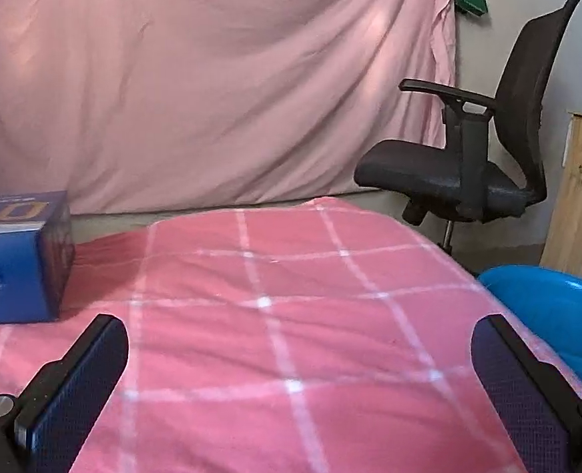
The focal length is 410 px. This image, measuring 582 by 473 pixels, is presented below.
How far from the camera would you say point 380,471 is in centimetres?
19.6

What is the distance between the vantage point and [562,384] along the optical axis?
69mm

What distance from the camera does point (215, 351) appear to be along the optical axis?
0.896 ft

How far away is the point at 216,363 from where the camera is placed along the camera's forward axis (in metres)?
0.26

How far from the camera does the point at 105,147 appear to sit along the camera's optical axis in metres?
1.17

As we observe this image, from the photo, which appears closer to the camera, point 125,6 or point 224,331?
point 224,331

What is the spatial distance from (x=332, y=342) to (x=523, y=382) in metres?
0.22

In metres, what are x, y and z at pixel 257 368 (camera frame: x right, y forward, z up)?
(-0.022, 0.263, -0.088)

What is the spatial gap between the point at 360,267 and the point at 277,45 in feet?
3.32

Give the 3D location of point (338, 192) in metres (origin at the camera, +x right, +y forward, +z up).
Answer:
(0.163, 1.408, 0.152)

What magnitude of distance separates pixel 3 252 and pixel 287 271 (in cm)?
25.4

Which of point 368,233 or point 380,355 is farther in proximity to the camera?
point 368,233

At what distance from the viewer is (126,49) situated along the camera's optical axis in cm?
107.6

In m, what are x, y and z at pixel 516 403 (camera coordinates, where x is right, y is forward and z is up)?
(0.050, 0.077, -0.039)

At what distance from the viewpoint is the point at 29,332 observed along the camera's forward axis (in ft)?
0.84

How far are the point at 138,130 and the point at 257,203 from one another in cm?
46.0

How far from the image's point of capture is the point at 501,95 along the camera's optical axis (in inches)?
40.20

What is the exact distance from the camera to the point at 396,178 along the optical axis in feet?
2.85

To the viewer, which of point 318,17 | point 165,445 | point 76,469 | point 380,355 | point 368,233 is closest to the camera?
point 76,469

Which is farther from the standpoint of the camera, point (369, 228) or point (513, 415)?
point (369, 228)

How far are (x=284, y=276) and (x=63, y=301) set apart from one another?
0.20 metres

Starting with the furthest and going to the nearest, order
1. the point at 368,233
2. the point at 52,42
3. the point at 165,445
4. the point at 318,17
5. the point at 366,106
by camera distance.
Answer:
1. the point at 366,106
2. the point at 318,17
3. the point at 52,42
4. the point at 368,233
5. the point at 165,445

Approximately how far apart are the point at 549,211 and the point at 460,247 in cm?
55.1
